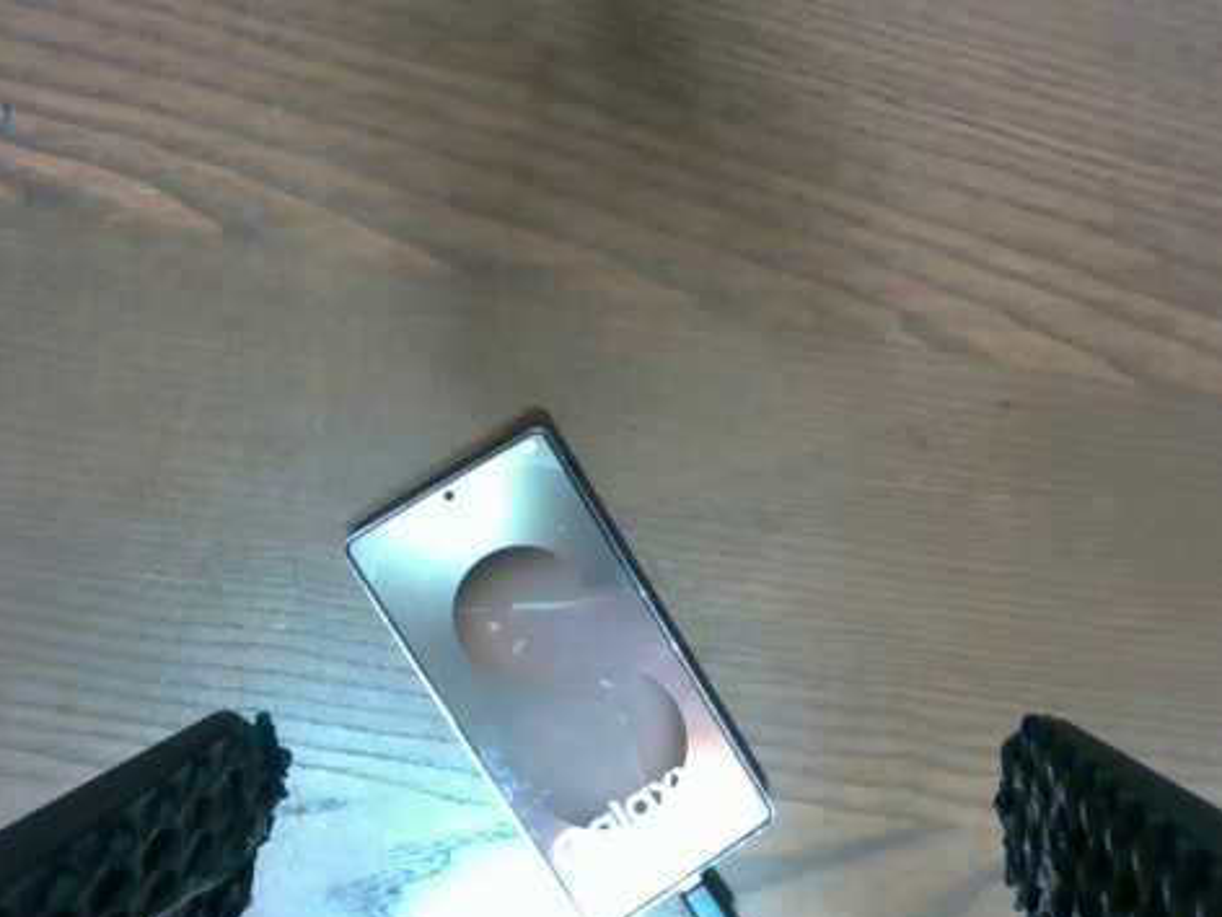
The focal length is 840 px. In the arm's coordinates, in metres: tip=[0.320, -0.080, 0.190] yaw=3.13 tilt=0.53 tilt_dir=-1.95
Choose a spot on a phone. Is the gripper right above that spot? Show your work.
Phone: at (495, 568)
Spot straight below the gripper: (520, 585)
Gap right in the picture ≈ -0.009 m
Gap up in the picture ≈ 0.005 m
Picture right, in the arm's axes = (cos(yaw), sin(yaw)) = (cos(3.13), sin(3.13)) = (-1.000, 0.012)
Picture up, in the arm's axes = (-sin(yaw), cos(yaw)) = (-0.012, -1.000)
Move = gap right · picture right + gap up · picture up = -0.009 · (-1.000, 0.012) + 0.005 · (-0.012, -1.000) = (0.009, -0.005) m
Goal = tip + move = (0.320, -0.080) + (0.009, -0.005) = (0.329, -0.085) m
Distance to move = √(0.009² + (-0.005)²) = 0.010 m
Lined up (within 0.02 m)? 0.010 < 0.02, so yes
